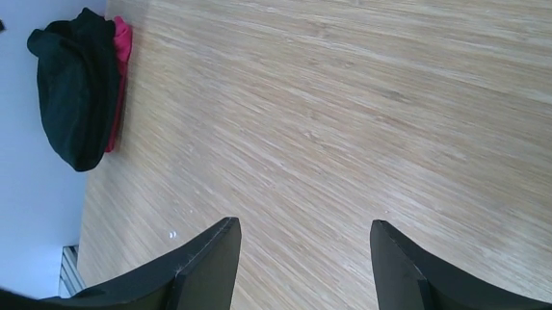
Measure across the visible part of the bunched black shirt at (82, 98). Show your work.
Actual size: about 23.0 cm
Edge pixels: (68, 21), (95, 165)
Size in pixels = sqrt((95 - 68)^2 + (165 - 21)^2) = 147 px
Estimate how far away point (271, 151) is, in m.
0.34
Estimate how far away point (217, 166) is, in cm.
40.2
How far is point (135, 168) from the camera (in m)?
0.54
